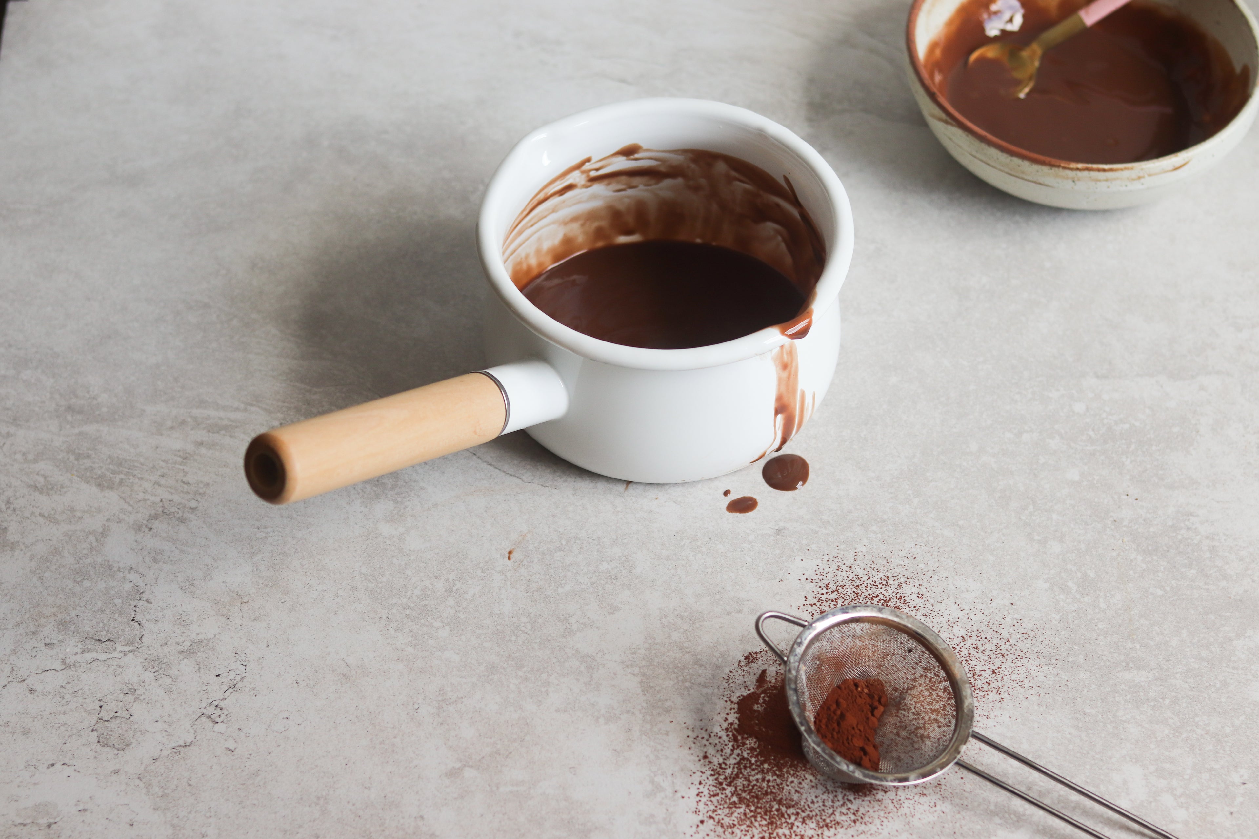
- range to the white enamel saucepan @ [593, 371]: 0.515 m
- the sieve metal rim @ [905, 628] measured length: 0.087 m
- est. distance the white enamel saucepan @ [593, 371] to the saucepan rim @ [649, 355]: 0.024 m
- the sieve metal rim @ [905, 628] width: 0.061 m
